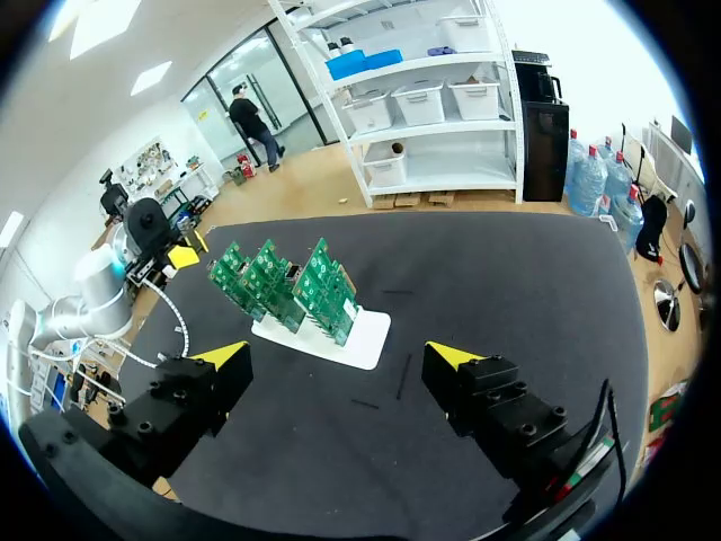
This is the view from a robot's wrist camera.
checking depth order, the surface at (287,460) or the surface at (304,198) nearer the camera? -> The surface at (287,460).
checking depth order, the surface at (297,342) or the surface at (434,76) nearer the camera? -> The surface at (297,342).
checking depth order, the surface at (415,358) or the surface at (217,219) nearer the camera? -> The surface at (415,358).
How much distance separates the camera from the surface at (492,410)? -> 5.2 cm.
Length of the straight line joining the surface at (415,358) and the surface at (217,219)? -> 348.2 cm.
